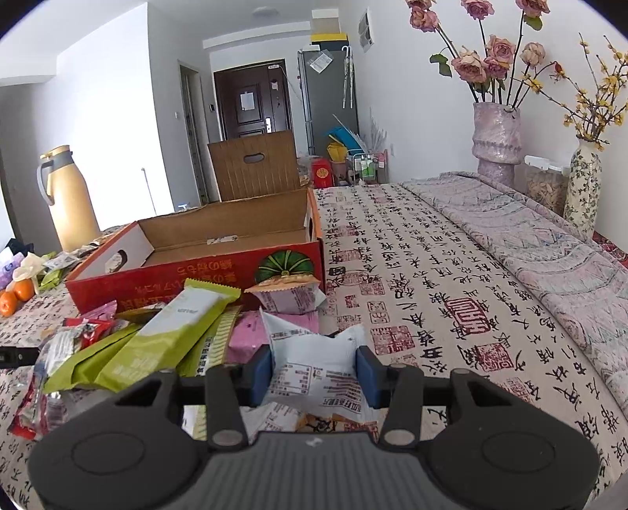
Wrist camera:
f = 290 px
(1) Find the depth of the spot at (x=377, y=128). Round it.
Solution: Maybe 2.08 meters.
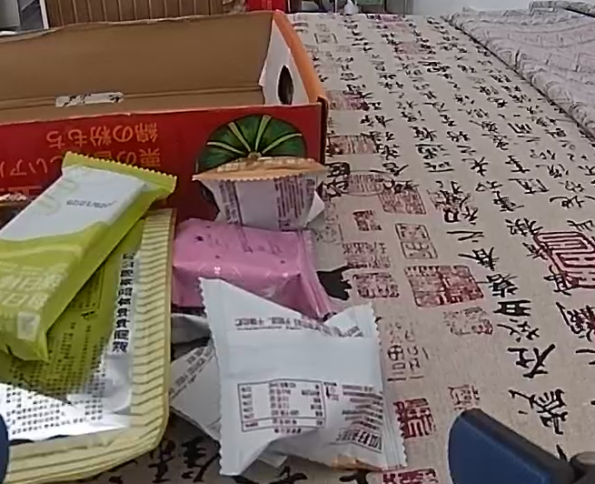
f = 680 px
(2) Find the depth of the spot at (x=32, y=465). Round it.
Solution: Maybe 0.19 meters.
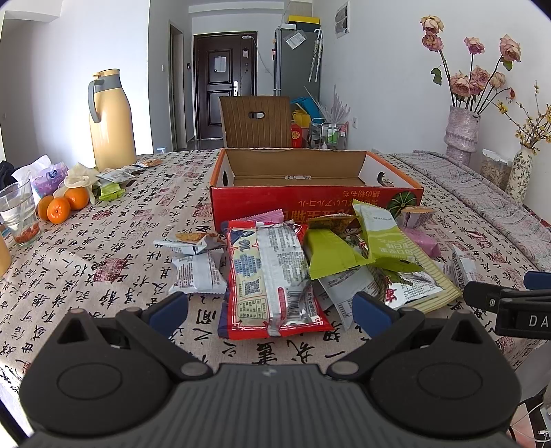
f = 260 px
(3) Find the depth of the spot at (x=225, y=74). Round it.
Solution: Maybe 4.10 meters.
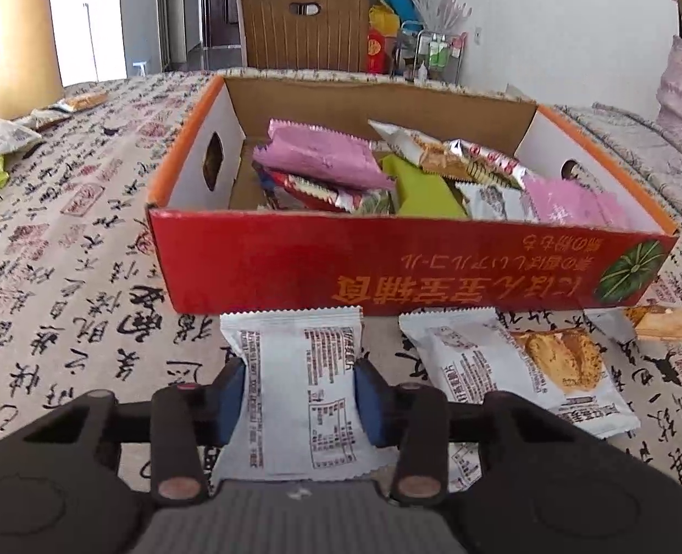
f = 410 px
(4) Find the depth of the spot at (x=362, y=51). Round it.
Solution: Maybe 1.10 meters.
